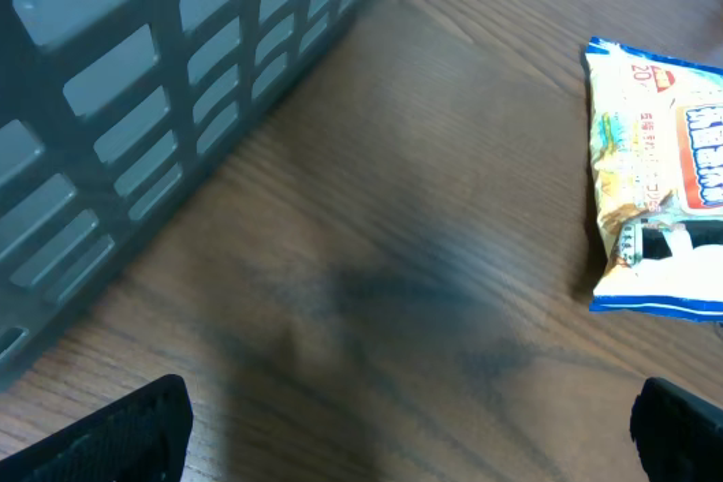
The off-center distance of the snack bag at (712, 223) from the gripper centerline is 0.149 meters right.
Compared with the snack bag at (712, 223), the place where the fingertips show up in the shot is lower.
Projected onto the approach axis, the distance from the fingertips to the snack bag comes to 0.133 meters.
